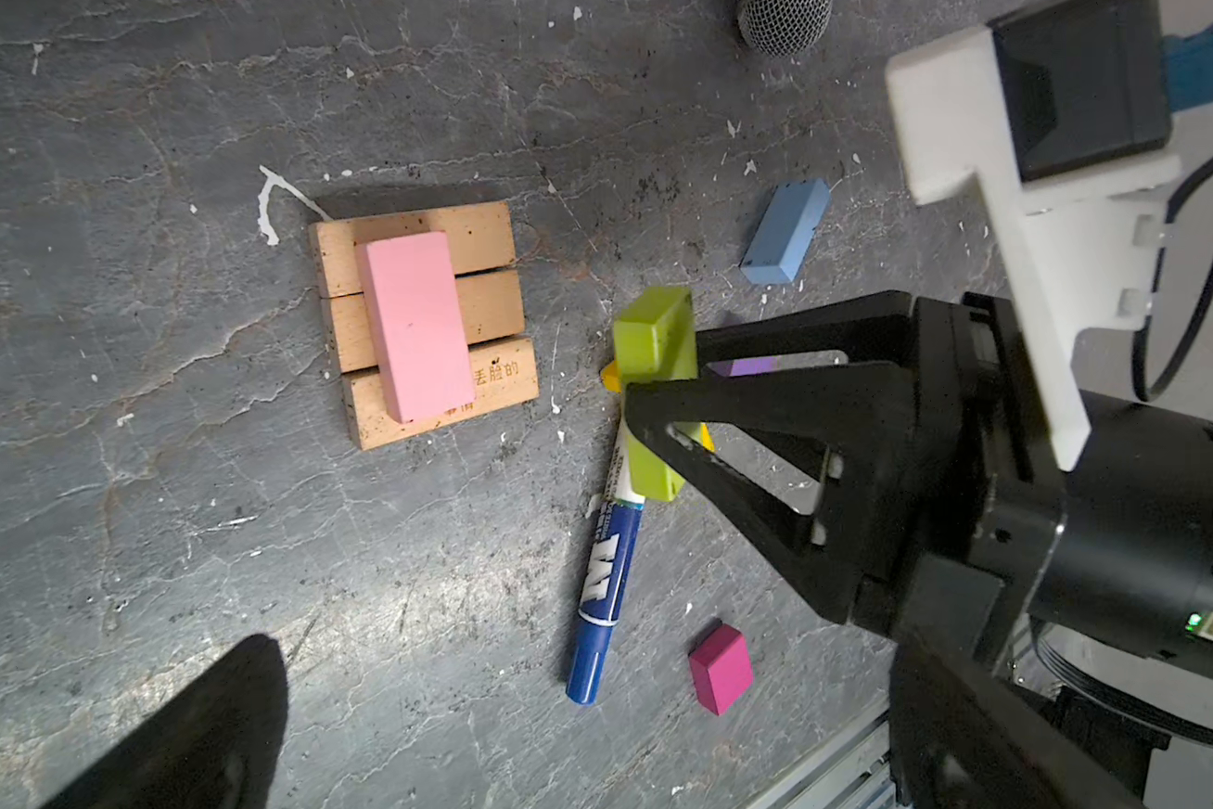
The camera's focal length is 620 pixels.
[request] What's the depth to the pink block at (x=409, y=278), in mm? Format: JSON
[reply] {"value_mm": 217}
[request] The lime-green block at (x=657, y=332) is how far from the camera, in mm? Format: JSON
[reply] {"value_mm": 186}
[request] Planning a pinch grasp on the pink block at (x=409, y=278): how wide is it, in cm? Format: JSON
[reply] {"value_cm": 3.1}
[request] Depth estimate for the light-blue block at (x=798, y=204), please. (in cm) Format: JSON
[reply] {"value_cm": 35.3}
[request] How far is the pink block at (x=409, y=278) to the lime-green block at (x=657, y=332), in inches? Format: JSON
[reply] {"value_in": 3.5}
